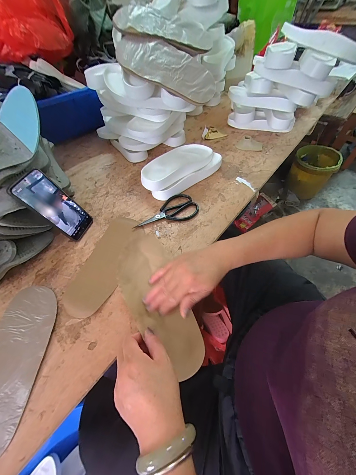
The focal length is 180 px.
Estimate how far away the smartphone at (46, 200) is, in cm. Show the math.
Edge pixels: (20, 178), (86, 231)
Actual size across the view ≈ 19.0 cm
Size in pixels = √((86 - 20)² + (231 - 178)²) = 85 px
Distance = focal length · actual size / size in pixels = 180 · 19.0 / 85 = 40.2 cm
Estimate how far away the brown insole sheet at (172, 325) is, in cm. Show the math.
Edge pixels: (130, 240), (189, 378)
Actual size across the view ≈ 26.8 cm
Size in pixels = √((189 - 130)² + (378 - 240)²) = 150 px
Distance = focal length · actual size / size in pixels = 180 · 26.8 / 150 = 32.2 cm
